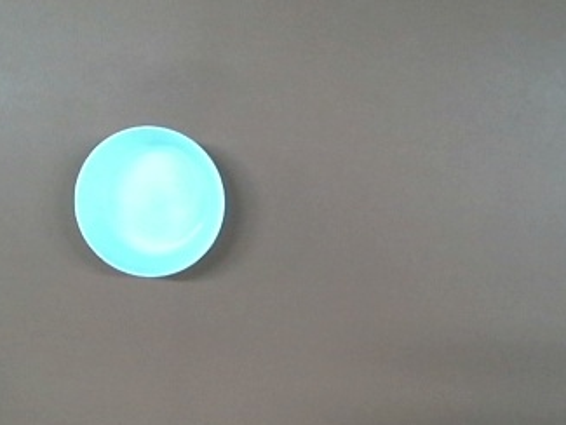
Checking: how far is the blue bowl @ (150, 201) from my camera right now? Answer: 57.3 centimeters
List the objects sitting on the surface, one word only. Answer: bowl
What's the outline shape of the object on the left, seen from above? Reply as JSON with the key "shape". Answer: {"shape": "circle"}
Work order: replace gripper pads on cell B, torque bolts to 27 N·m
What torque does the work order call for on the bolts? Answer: 27 N·m
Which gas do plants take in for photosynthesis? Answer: Carbon dioxide
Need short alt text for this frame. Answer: Turquoise bowl on a plain grey-brown surface
